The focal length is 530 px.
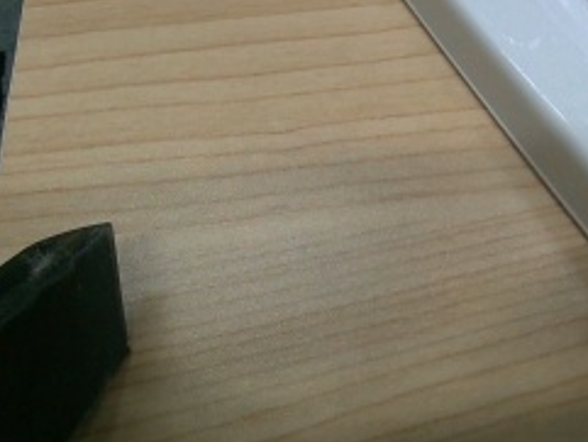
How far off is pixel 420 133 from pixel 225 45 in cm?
5.1

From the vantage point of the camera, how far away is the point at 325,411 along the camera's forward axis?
0.09 m

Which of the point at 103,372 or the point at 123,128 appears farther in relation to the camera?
the point at 123,128

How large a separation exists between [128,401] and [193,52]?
0.258ft

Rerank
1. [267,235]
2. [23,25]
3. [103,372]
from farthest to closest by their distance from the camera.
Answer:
[23,25] > [267,235] > [103,372]

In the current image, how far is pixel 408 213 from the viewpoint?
10.6 cm

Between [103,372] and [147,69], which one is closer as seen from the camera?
[103,372]

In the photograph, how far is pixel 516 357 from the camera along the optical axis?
0.09 m

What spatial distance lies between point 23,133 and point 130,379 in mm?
61

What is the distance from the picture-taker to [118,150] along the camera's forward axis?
0.12 meters

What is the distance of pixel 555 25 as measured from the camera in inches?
4.50

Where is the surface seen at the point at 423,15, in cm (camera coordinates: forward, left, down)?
(12.6, -3.1, -5.0)

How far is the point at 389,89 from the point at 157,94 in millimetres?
52

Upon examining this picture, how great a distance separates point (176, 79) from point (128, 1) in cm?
2.9

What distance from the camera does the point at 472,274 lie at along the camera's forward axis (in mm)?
100

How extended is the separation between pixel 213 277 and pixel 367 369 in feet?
0.11

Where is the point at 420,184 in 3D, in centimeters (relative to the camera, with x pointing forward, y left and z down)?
(10.8, -2.6, -0.8)

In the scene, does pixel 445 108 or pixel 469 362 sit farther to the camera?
pixel 445 108

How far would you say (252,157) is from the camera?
11.3 cm

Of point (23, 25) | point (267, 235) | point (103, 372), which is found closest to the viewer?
point (103, 372)

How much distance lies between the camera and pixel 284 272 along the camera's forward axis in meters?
0.10

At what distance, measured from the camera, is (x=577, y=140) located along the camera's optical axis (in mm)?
100

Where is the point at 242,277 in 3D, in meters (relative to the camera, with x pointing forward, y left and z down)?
(0.102, 0.010, 0.011)
